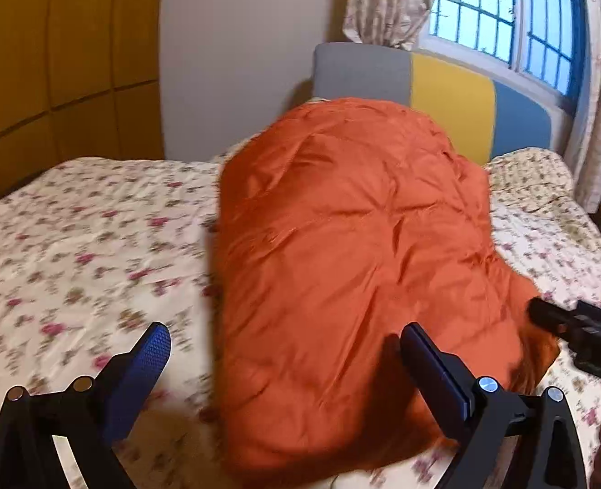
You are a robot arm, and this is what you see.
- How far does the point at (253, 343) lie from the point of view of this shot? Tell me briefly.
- Close to 12.9 cm.
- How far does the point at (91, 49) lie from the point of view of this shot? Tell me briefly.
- Close to 73.1 cm.
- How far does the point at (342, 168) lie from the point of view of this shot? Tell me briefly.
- Close to 17.1 cm.
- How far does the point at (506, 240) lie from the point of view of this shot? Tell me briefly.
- Close to 40.7 cm.
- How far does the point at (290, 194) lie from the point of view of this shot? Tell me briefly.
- Close to 16.4 cm.
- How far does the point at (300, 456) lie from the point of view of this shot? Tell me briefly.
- Close to 10.1 cm.
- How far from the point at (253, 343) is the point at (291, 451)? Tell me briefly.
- The distance is about 5.6 cm.
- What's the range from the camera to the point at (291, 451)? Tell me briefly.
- About 10.1 cm.
